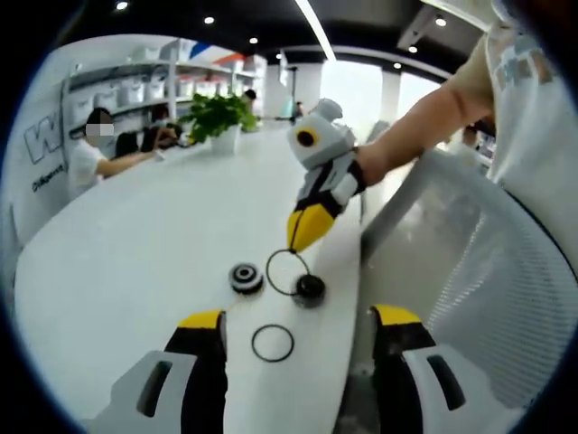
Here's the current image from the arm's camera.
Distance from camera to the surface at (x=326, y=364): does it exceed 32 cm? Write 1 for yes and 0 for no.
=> 0
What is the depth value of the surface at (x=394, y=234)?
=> 28.4 cm.
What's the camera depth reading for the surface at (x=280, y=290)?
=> 23.0 cm.
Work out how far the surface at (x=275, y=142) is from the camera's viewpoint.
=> 103.0 cm.
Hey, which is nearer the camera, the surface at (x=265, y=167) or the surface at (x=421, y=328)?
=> The surface at (x=421, y=328).
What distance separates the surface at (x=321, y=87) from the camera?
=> 406.2 cm.
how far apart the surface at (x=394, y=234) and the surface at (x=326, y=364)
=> 22.2 cm.
